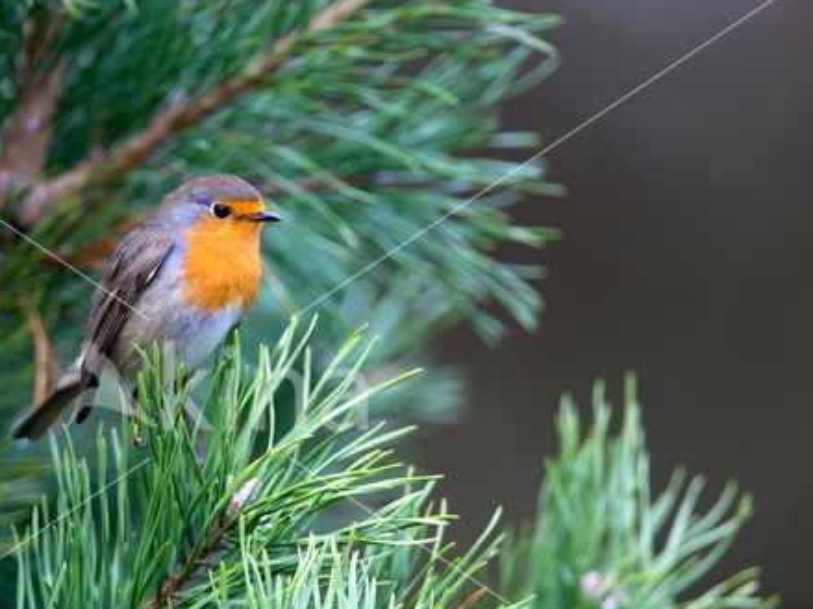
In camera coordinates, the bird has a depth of 88 cm.
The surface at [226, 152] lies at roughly 76 cm from the camera.
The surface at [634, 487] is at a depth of 75 cm.
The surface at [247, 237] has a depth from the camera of 83 cm.
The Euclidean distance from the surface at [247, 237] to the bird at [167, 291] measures 6 cm.
